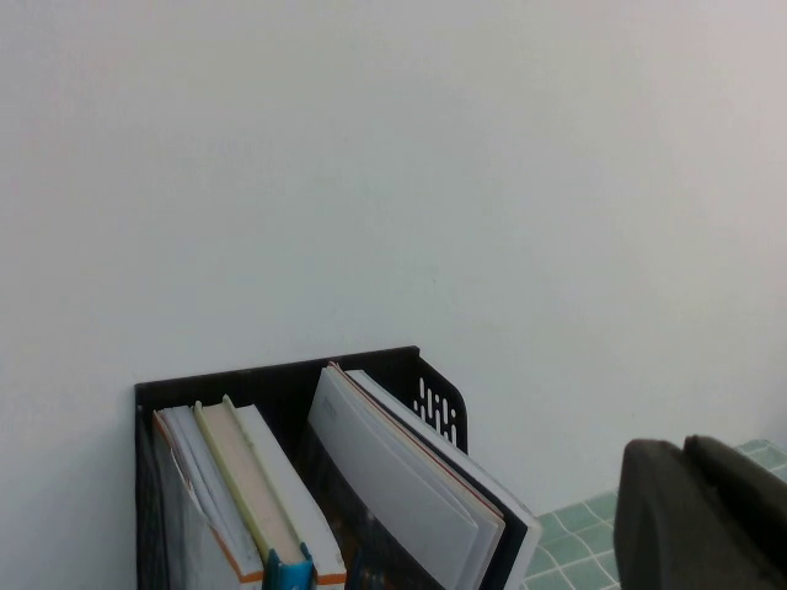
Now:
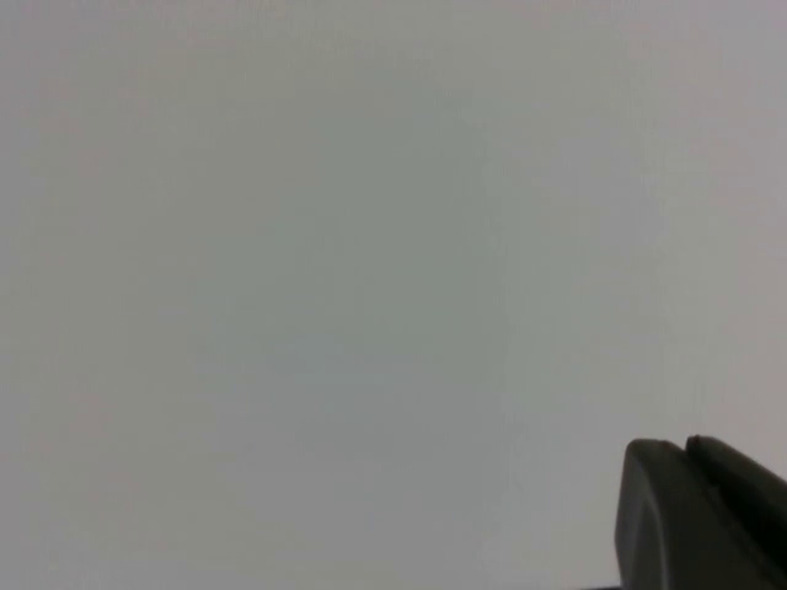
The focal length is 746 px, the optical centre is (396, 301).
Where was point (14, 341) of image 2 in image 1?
out of view
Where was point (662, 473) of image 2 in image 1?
on the gripper
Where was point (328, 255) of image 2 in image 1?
out of view
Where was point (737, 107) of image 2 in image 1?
out of view
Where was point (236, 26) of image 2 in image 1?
out of view
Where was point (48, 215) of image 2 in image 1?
out of view
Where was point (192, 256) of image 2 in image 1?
out of view
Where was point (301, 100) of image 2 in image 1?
out of view
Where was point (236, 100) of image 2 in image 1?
out of view
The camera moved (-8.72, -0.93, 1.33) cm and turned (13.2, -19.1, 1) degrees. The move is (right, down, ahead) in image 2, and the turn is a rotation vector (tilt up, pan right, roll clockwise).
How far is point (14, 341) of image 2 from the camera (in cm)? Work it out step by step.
Same point in image 1: out of view, so can't triangulate
Depth ~ 43.0 cm
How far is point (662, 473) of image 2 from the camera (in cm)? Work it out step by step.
Same point in image 1: it moves with the camera, so can't triangulate
Depth ~ 10.0 cm
